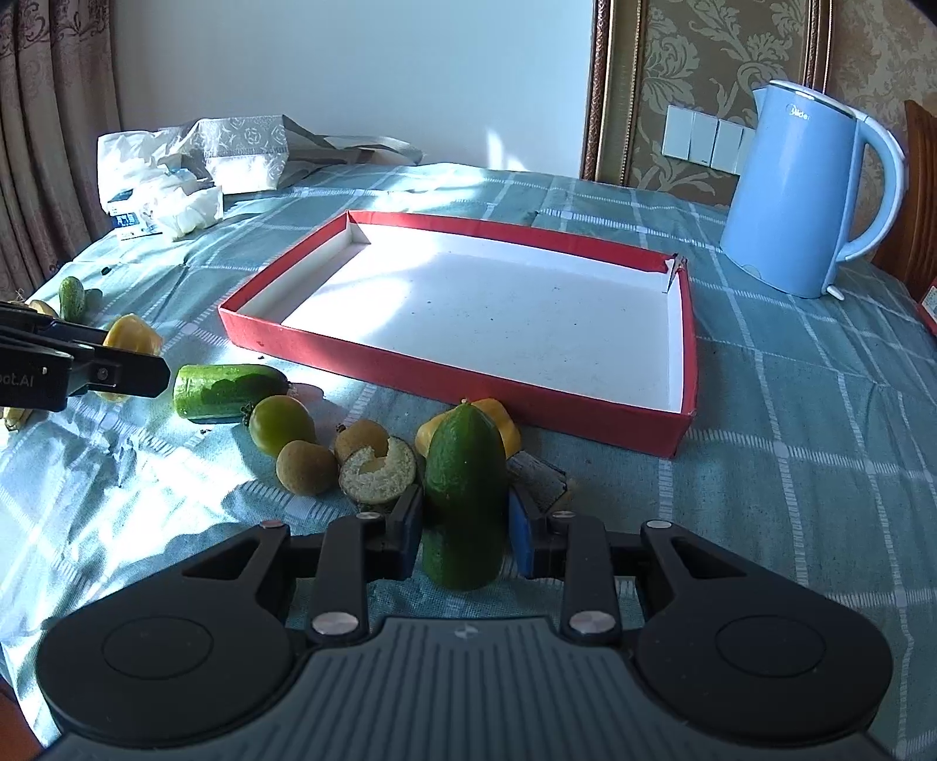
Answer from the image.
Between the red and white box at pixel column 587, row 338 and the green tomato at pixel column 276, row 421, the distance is 210 mm.
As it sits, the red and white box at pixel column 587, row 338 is 33 mm tall.
